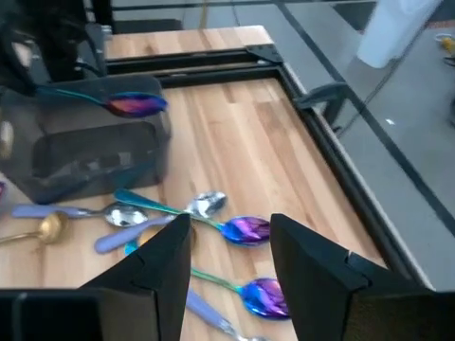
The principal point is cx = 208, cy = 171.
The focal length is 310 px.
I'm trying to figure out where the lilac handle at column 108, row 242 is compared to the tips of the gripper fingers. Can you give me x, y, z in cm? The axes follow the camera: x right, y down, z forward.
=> [-12.6, 6.5, 25.1]
